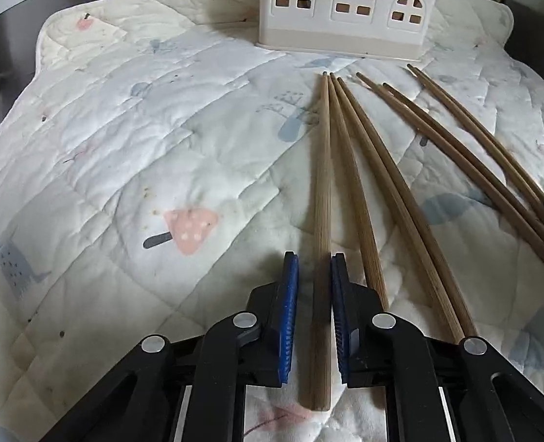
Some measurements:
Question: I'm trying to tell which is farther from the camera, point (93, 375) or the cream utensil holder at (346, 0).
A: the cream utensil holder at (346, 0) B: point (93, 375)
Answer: A

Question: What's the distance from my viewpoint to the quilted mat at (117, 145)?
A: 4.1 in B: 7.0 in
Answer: B

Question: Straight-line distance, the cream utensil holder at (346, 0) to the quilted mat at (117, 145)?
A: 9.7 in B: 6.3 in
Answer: A

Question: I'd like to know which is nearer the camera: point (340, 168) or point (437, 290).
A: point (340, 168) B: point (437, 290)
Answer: B

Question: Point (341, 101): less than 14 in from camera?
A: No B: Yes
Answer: B

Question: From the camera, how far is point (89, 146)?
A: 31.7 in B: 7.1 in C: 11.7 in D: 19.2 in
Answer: B

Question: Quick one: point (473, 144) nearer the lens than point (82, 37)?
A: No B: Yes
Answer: B

